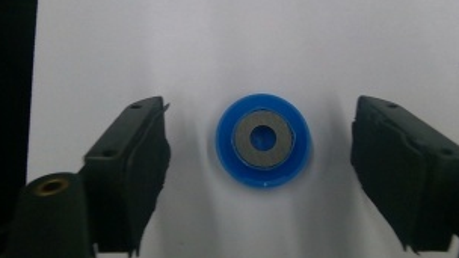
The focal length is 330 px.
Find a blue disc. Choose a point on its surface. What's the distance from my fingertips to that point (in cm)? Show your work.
Where the fingertips would meet: at (256, 117), depth ~ 11.2 cm
Blue disc: at (263, 177), depth ~ 9.8 cm
Forward = object depth - fingertip depth = 9.8 - 11.2 = -1.4 cm
Right of the fingertips ~ 0.1 cm
Down from the fingertips ~ 1.7 cm
Total distance = sqrt(forward**2 + right**2 + down**2) = sqrt((-1.4)**2 + 0.1**2 + 1.7**2) = 2.2 cm
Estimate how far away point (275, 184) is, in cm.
9.8
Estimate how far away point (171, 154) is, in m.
0.11
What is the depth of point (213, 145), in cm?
10.8
